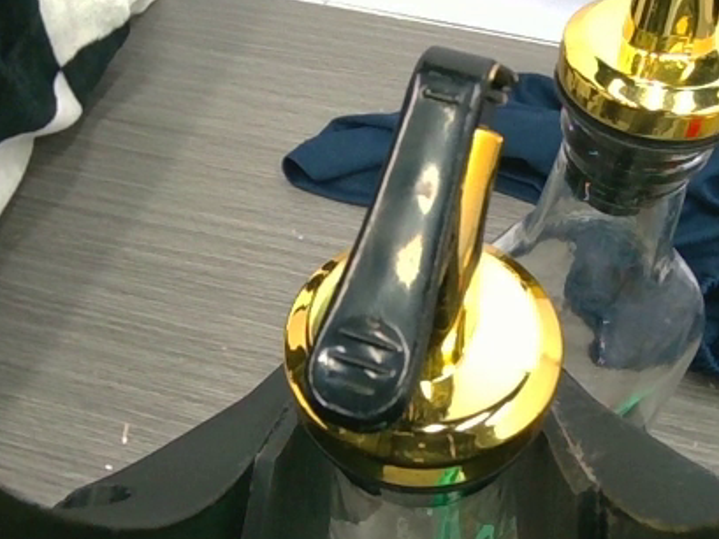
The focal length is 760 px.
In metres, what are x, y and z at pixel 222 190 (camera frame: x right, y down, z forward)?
(-0.083, -0.049, 0.479)

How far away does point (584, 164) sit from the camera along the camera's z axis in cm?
14.2

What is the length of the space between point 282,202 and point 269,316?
8.4cm

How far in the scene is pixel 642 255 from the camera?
6.25 inches

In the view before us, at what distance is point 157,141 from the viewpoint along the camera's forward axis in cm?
50.9

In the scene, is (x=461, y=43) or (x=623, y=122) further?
(x=461, y=43)

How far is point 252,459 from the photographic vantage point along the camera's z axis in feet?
0.295

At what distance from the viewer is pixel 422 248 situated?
0.099m

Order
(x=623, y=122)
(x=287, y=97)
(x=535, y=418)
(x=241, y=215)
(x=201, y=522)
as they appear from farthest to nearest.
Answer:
(x=287, y=97)
(x=241, y=215)
(x=623, y=122)
(x=535, y=418)
(x=201, y=522)

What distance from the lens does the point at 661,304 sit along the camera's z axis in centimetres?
17.2

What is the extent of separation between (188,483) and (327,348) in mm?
24

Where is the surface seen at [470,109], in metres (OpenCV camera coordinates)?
(0.016, -0.022, 0.105)

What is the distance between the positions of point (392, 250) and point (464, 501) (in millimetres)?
44

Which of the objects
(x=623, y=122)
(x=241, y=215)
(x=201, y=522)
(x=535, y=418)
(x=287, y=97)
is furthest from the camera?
(x=287, y=97)

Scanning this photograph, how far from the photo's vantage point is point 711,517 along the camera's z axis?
0.213 feet

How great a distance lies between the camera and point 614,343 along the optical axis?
0.562ft

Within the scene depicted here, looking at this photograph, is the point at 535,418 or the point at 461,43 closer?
the point at 535,418

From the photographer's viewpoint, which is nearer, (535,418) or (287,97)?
(535,418)

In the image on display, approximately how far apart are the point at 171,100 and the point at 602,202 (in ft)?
1.431

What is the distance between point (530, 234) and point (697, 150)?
0.167 ft

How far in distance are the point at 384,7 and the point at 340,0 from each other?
38 millimetres

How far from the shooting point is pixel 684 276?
6.92 inches

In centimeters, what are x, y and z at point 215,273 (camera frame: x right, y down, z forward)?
(-8.0, 0.2, 44.0)
